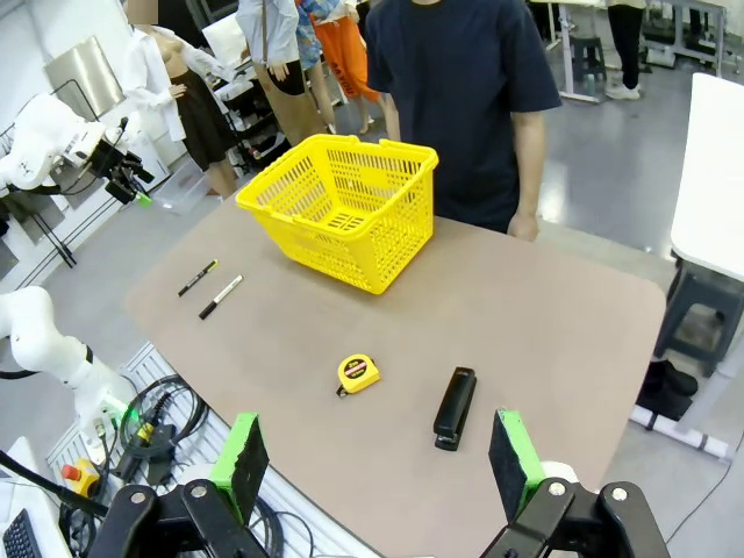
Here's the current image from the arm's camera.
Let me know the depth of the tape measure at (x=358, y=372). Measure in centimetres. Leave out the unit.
66.7
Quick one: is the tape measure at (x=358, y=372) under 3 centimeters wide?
No.
